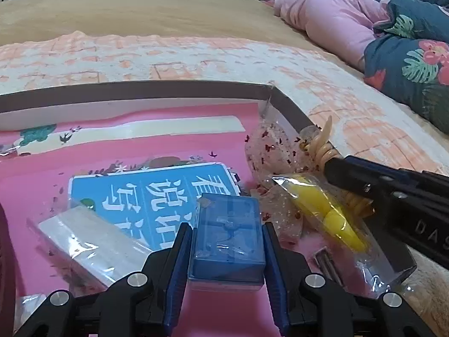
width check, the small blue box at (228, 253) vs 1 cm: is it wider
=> yes
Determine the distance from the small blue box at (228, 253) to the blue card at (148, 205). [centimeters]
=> 8.7 cm
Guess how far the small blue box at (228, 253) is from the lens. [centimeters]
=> 9.9 cm
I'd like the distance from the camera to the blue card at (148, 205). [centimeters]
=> 16.7 cm
